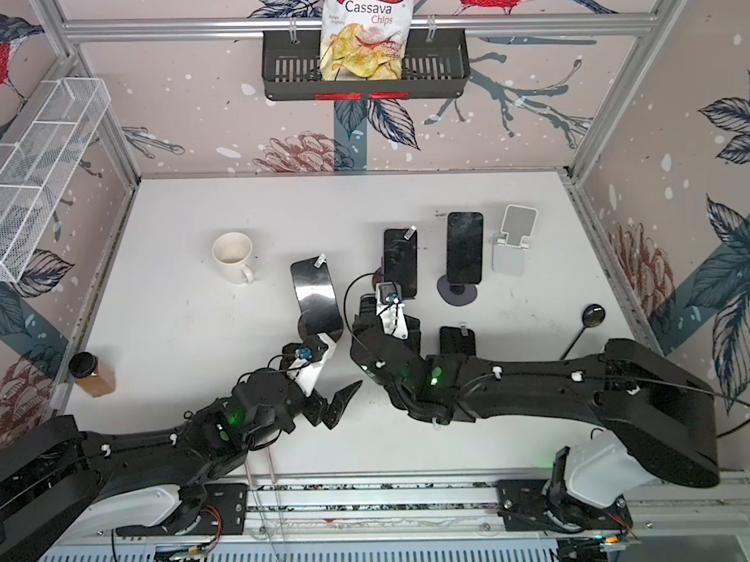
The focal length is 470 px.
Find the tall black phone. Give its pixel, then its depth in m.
(464, 255), 0.943 m
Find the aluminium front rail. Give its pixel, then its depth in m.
(465, 510), 0.758 m
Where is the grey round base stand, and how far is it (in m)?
(459, 294), 1.001 m
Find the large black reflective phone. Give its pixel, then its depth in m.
(312, 282), 0.876 m
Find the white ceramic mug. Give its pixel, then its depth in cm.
(232, 250), 100.2 cm
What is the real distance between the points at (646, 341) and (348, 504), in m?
0.71
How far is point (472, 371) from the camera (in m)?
0.59
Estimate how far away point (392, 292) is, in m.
0.72
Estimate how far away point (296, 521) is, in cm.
73.7
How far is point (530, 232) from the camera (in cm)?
101.3
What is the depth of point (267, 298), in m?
1.03
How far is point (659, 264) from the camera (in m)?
0.97
